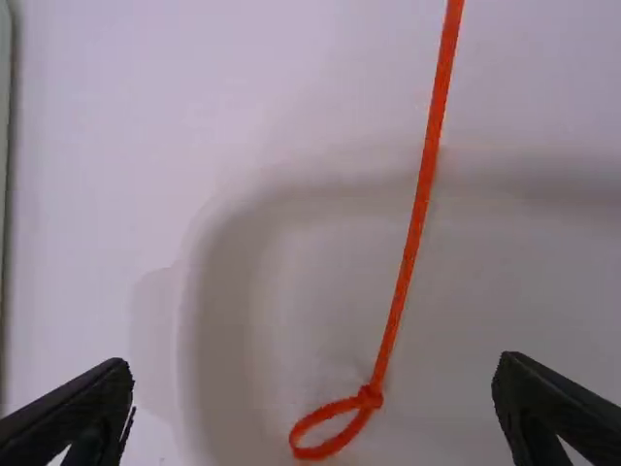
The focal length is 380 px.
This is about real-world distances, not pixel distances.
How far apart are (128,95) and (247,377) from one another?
0.167m

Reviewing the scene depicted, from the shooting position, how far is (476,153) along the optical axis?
6.17 inches

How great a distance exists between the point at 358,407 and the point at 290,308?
0.176ft

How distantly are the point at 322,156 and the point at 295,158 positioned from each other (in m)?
0.014

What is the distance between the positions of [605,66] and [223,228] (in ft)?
0.577

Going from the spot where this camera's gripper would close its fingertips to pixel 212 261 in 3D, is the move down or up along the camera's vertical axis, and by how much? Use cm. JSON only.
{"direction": "up", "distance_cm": 2.5}

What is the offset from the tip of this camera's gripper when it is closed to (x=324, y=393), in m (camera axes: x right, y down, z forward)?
(0.005, 0.037, 0.080)

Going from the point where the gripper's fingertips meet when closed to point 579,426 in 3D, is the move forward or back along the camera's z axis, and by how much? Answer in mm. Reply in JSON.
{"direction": "back", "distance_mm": 29}

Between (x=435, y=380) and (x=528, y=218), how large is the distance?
0.248 feet

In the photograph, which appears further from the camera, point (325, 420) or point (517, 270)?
point (325, 420)

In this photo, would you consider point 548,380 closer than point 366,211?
Yes

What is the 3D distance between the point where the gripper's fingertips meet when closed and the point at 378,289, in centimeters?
7.9

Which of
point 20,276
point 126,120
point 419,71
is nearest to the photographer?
point 419,71

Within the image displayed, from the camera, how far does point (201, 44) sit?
199 millimetres

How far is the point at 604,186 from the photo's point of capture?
0.452 feet

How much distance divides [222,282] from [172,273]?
0.189ft

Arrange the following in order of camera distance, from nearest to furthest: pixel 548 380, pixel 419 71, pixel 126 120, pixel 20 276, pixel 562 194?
1. pixel 548 380
2. pixel 562 194
3. pixel 419 71
4. pixel 126 120
5. pixel 20 276

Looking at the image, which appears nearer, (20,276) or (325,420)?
(325,420)

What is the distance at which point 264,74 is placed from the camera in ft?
0.617

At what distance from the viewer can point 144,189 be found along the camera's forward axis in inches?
8.24

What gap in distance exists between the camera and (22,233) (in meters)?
0.236

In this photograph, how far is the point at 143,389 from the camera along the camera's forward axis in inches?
8.23

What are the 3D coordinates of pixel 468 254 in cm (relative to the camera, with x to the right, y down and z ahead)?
(6.4, 0.7, 15.6)

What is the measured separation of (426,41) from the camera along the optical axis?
164 millimetres

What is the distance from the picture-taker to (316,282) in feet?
0.577

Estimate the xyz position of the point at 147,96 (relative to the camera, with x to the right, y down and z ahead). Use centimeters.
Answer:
(-9.1, -7.8, 20.9)

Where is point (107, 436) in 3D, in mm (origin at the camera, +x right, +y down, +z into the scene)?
(-46, 45, 84)
